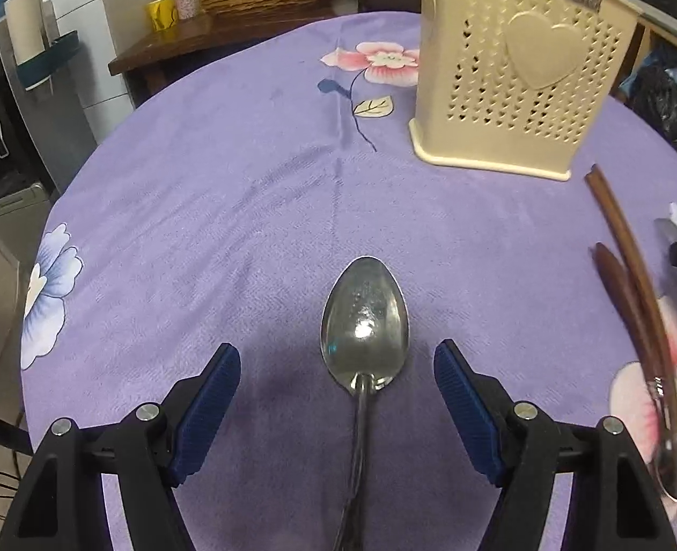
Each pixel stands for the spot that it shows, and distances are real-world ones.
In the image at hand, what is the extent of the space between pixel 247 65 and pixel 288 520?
41.8cm

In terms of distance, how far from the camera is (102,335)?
0.451 ft

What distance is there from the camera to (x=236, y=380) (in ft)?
0.359

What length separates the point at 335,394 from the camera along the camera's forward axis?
0.127 meters

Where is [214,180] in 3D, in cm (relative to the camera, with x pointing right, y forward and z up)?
(-8.2, 20.0, 6.2)

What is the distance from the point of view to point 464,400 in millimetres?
88

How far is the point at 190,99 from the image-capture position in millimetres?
280

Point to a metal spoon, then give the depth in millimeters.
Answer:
(365, 324), 129 millimeters

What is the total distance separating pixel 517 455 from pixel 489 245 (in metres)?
0.130

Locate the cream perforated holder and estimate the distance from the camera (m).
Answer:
[514,77], 0.149 m

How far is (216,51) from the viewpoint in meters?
0.623

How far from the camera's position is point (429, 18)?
14.3cm

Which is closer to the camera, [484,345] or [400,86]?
[484,345]

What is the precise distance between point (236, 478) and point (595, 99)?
0.290m

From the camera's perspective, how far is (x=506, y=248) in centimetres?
16.8

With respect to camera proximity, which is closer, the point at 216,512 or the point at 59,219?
the point at 216,512

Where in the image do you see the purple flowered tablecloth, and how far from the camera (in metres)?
(229, 200), 0.189 metres

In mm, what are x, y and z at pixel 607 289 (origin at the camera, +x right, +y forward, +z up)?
(164, 151, -11)

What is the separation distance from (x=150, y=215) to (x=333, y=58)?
281 mm
